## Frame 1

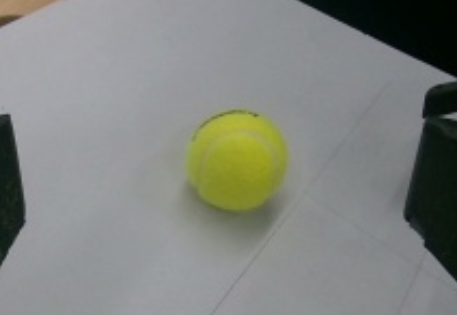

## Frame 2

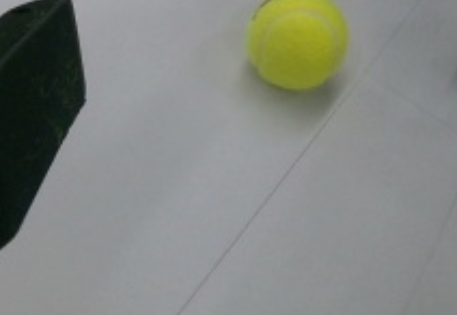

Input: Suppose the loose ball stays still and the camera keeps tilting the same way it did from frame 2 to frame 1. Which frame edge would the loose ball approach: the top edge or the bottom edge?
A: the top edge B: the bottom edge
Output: B
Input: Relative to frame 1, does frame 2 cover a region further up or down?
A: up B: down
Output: B
